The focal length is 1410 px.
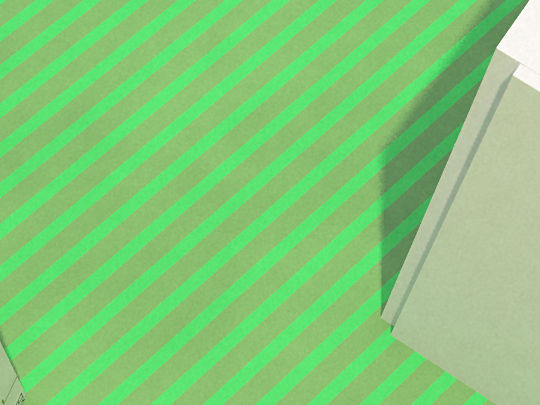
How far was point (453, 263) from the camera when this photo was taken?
0.436 m

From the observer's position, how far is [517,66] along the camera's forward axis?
32.7 cm

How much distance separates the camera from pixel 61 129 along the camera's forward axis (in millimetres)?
552

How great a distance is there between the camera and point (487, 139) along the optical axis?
357mm

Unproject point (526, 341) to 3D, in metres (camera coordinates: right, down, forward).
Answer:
(0.082, 0.044, 0.452)

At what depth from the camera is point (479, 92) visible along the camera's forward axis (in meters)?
0.347

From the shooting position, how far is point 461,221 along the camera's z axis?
1.335 ft

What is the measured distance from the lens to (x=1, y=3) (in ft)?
1.872

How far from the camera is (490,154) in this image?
1.189 feet

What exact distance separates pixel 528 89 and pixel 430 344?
20.1cm

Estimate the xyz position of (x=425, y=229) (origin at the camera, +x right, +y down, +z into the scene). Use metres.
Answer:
(0.048, 0.008, 0.437)

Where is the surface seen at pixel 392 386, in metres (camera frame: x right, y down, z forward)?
(0.045, 0.068, 0.522)

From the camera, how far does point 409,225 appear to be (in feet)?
1.787
